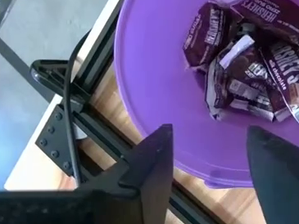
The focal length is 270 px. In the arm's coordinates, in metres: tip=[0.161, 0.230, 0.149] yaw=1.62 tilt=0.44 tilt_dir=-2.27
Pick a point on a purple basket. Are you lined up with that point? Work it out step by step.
Purple basket: pixel (160, 104)
Where the gripper would land: (247, 104)
Offset right in the image ≈ -0.055 m
Offset up in the image ≈ 0.005 m
Image right, in the arm's axes = (cos(yaw), sin(yaw)) = (cos(1.62), sin(1.62)) = (-0.049, 0.999)
Image up, in the arm's axes = (-sin(yaw), cos(yaw)) = (-0.999, -0.049)
Move = offset right · image right + offset up · image up = -0.055 · (-0.049, 0.999) + 0.005 · (-0.999, -0.049) = (-0.002, -0.055) m
New position = tip + move = (0.161, 0.230) + (-0.002, -0.055) = (0.159, 0.175) m
Distance to move = √((-0.002)² + (-0.055)²) = 0.055 m
Lined up (within 0.02 m)? 0.055 ≥ 0.02, so no
